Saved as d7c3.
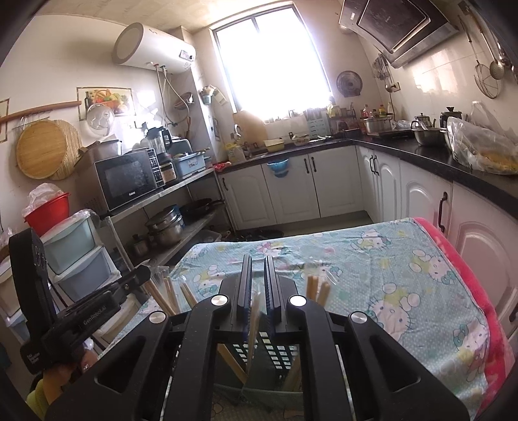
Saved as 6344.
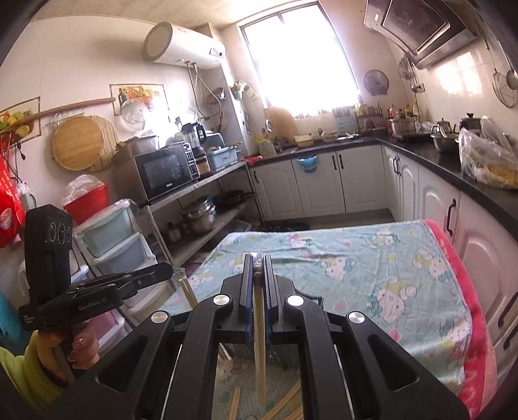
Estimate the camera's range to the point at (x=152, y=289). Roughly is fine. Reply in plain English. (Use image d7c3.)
The estimated depth of the point at (x=152, y=289) from the camera is 19 centimetres.

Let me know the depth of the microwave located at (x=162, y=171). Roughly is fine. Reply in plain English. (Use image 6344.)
The depth of the microwave located at (x=162, y=171) is 105 centimetres.

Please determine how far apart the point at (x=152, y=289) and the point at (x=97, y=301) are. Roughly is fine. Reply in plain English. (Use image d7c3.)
From the point at (x=152, y=289) to the point at (x=97, y=301) it is 9 centimetres.

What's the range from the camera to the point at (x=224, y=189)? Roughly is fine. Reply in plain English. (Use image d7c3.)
From the lens, the point at (x=224, y=189) is about 185 centimetres away.

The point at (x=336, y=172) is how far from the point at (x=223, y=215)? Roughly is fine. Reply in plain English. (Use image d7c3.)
Going straight from the point at (x=223, y=215) to the point at (x=336, y=172) covers 110 centimetres.

